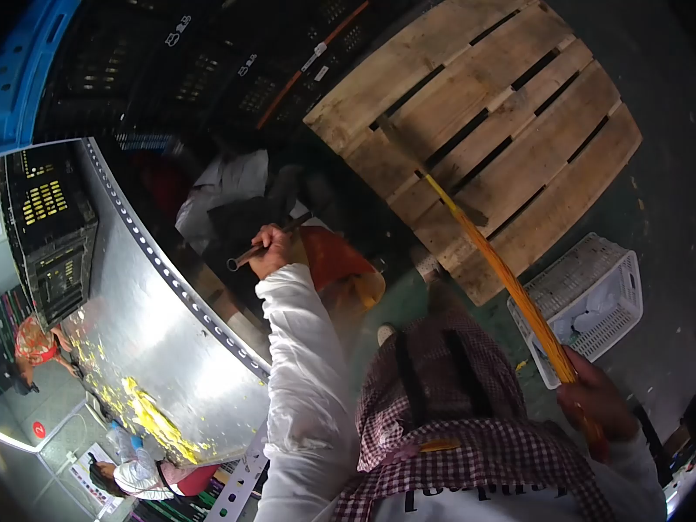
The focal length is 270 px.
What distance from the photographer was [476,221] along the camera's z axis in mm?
833

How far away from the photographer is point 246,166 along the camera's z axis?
0.760 meters

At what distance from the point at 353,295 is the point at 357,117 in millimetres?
580

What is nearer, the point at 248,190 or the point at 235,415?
the point at 235,415

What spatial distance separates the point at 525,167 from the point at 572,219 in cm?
27.7

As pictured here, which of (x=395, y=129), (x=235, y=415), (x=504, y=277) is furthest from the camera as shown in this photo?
(x=395, y=129)

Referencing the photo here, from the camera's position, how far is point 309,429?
22.0cm

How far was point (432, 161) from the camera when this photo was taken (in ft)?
2.614

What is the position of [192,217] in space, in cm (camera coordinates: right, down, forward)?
(-45.4, -12.5, 68.2)

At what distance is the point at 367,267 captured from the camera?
55.5cm

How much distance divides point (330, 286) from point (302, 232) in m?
0.168

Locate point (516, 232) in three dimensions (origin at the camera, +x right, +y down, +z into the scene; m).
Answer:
(0.595, -0.100, 0.811)

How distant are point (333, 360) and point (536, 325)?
29.5cm

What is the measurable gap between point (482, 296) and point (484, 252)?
0.531 m

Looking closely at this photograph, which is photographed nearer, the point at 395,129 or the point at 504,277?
the point at 504,277

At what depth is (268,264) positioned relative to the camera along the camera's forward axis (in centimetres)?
39.6

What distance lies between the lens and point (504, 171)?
0.745 meters

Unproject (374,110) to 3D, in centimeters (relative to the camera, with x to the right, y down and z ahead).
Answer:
(8.7, -50.2, 79.0)

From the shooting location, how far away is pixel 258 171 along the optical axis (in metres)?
0.760

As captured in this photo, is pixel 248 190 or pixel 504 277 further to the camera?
pixel 248 190

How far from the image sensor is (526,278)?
91.8cm

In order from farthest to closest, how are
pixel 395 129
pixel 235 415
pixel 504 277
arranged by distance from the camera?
1. pixel 395 129
2. pixel 235 415
3. pixel 504 277

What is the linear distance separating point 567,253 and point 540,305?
0.944 ft
